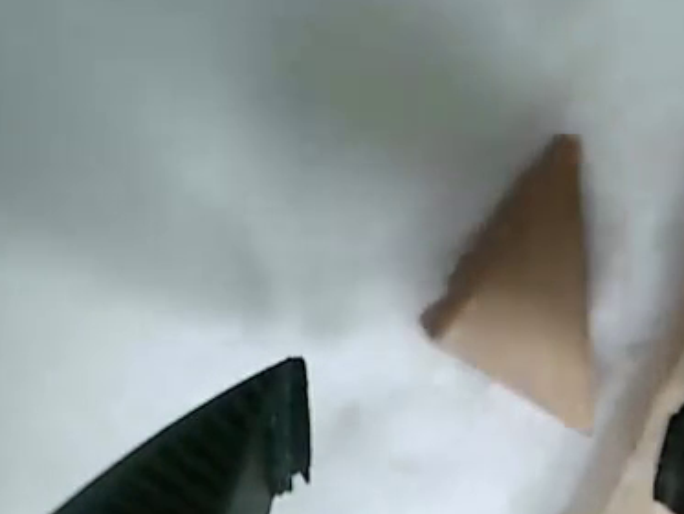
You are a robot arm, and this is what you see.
Give me the depth of the surface at (87, 188).

12.1 centimeters.

Give me the depth of the surface at (571, 446).

14.9 centimeters.

Give me the depth of the surface at (13, 72).

11.3 centimeters.

Give me the depth of the surface at (76, 368).

13.5 centimeters.

Give me the depth of the surface at (118, 358).

13.5 centimeters.

Give me the depth of the surface at (299, 353).

13.7 centimeters.

How far back from the lens is the surface at (466, 393)?

14.2 centimeters.

